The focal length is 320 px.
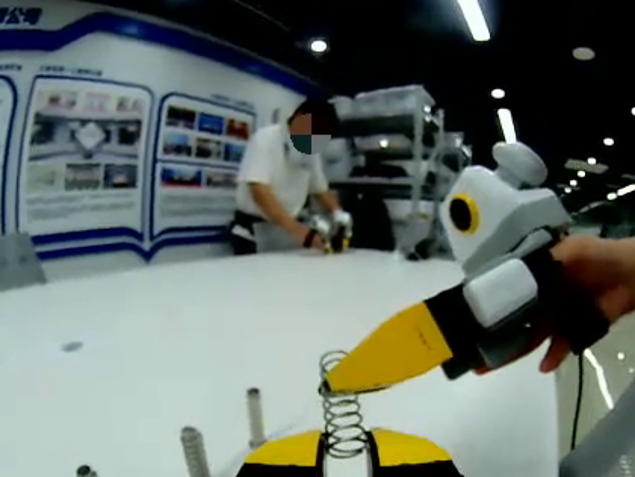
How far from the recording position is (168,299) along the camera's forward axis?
0.672 metres

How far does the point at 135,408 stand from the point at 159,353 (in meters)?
0.141

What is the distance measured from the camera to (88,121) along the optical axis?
1.627 meters

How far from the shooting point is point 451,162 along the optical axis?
3.569 meters

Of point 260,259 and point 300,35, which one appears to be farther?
point 300,35

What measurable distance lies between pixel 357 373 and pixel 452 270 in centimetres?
128.8

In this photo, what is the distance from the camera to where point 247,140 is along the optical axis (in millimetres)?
2764

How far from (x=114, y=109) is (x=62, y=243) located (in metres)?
0.941

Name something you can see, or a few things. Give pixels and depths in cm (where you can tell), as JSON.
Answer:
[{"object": "loose spring", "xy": [342, 417]}, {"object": "bare pin", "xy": [254, 417], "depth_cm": 22.5}]

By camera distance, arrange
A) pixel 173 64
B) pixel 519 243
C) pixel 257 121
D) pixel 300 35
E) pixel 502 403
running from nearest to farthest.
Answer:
pixel 519 243, pixel 502 403, pixel 173 64, pixel 257 121, pixel 300 35

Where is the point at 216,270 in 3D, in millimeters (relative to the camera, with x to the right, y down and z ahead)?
(-342, 102, 1050)

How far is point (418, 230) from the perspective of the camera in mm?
2274

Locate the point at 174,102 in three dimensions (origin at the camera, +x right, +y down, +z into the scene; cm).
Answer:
(-109.5, -107.0, 213.9)

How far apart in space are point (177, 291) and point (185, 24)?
2.433 meters

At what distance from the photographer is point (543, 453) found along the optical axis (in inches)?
7.41

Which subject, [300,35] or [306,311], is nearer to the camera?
[306,311]

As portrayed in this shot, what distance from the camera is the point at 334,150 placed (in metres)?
2.906

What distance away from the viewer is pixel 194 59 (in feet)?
7.210
